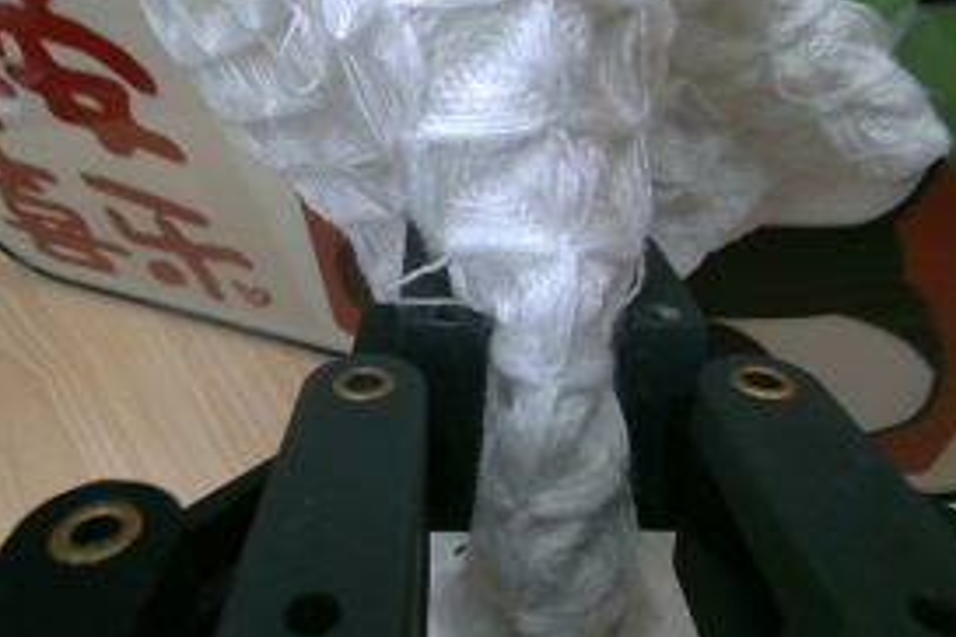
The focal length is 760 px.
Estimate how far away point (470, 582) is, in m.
0.08
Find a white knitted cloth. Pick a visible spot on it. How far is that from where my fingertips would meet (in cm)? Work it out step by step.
Where the fingertips would meet: at (516, 268), depth ≈ 11.2 cm
White knitted cloth: at (502, 22), depth ≈ 6.9 cm
Forward = object depth - fingertip depth = 6.9 - 11.2 = -4.3 cm
Right of the fingertips ≈ -0.5 cm
Down from the fingertips ≈ -2.5 cm
Straight-line distance = √(forward² + right² + down²) = √((-4.3)² + (-0.5)² + (-2.5)²) = 5.0 cm
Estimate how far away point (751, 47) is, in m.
0.08
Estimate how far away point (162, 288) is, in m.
0.24
